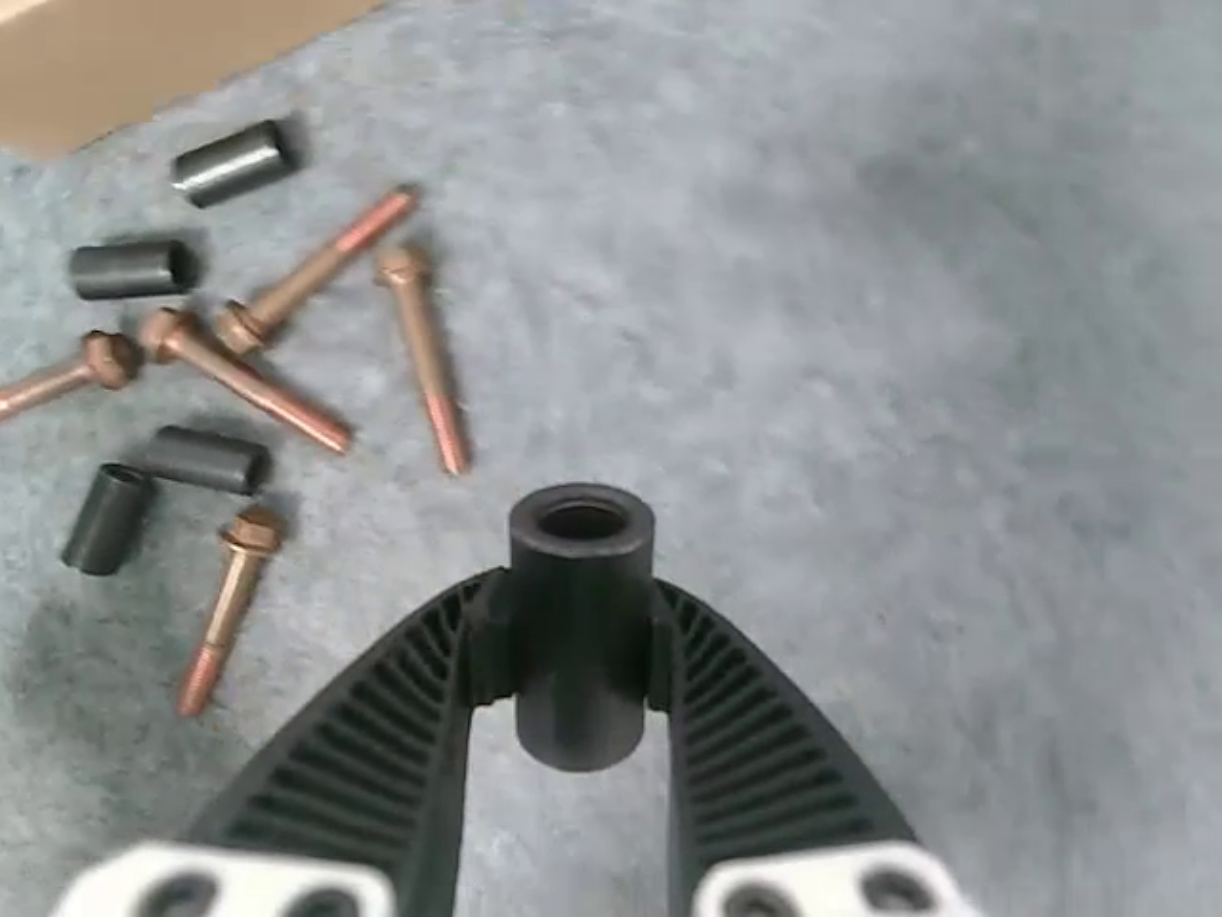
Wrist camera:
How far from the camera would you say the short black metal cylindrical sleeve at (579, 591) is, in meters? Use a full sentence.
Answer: The camera sees the short black metal cylindrical sleeve at (579, 591) at a depth of 0.115 meters.
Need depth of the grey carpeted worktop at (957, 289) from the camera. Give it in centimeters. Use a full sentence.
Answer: The distance between the lens and the grey carpeted worktop at (957, 289) is 26.8 centimeters.
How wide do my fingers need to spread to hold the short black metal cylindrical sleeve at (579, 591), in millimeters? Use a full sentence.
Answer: Width-wise, the short black metal cylindrical sleeve at (579, 591) comes in at 19 millimeters.
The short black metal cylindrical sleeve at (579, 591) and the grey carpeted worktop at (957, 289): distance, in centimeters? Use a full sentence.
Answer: The distance separating the short black metal cylindrical sleeve at (579, 591) and the grey carpeted worktop at (957, 289) is roughly 20.0 centimeters.
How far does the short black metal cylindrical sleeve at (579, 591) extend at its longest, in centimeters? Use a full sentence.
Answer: The longest side of the short black metal cylindrical sleeve at (579, 591) is approximately 4.4 centimeters.
